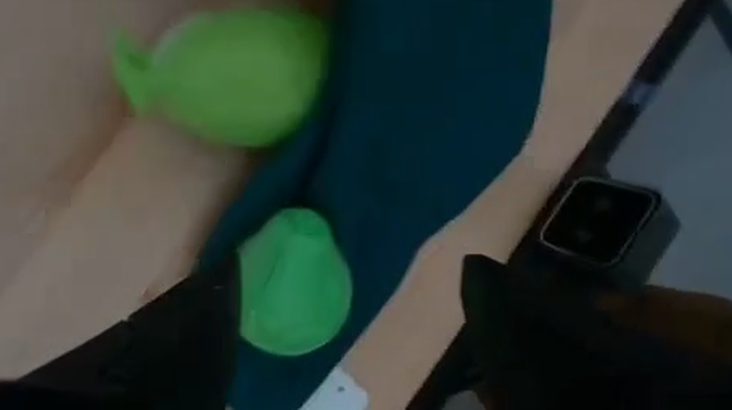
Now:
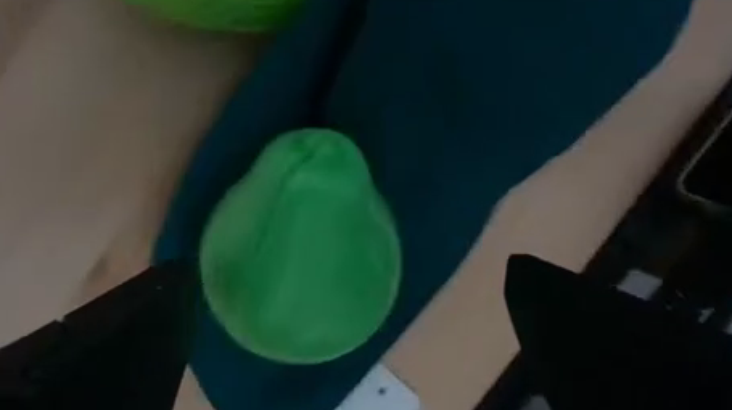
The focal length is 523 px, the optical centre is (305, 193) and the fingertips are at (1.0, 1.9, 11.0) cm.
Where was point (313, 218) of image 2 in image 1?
[300, 264]
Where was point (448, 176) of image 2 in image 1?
[381, 232]
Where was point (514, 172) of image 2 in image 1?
[427, 229]
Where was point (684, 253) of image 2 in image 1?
[546, 286]
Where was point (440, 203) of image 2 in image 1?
[376, 251]
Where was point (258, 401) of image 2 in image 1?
[255, 388]
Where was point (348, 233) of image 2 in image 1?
[319, 273]
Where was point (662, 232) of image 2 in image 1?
[532, 271]
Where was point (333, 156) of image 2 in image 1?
[311, 226]
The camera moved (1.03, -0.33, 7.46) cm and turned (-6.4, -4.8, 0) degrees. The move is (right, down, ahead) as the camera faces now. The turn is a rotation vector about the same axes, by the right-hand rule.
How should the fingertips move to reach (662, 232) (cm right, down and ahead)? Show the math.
Same point in image 1: (532, 271)
Lens distortion: small
Corrected for the turn = (532, 271) rotated by (6.4, 4.8, 0) degrees = (583, 214)
Parallax in x = 583 - 662 = -79 px
Pixels from centre = 583 - 305 = 278 px
Depth = (focal length * move right - pixels from centre * move ahead) / parallax = (523 * 1.03 - 278 * 7.46) / (-79) = (538.69 - 2073.88) / (-79) = -1535.19 / (-79) = 19.4 cm
Right of the camera ≈ 13.4 cm
Down from the camera ≈ 1.5 cm
From the fingertips = (right, down, depth) - fingertips = (13.4, 1.5, 19.4) - (1.0, 1.9, 11.0) = (12.4, -0.4, 8.4) cm
Would the fingertips close on that exact spot? no
